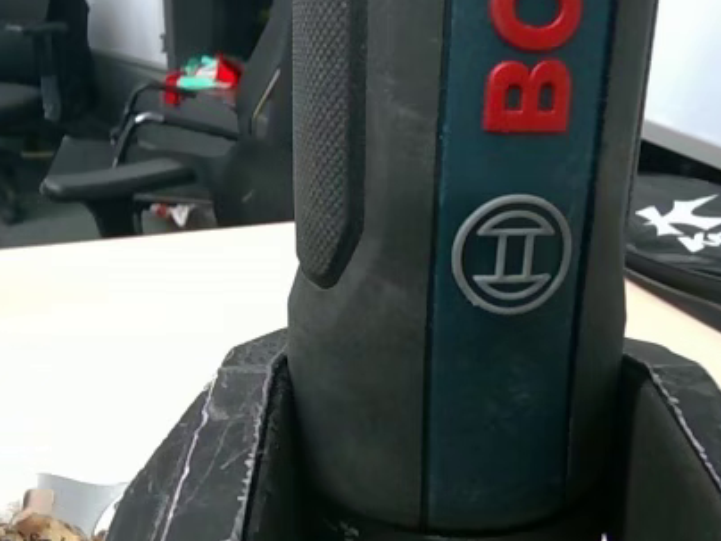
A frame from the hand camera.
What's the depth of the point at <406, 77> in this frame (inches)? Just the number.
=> 2.4
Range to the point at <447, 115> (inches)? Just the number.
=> 2.4
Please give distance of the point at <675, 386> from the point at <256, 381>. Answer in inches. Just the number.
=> 1.7
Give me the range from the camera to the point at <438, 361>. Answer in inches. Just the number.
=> 2.6
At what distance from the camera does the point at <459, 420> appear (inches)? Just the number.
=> 2.7
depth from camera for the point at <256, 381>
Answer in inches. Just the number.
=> 3.0
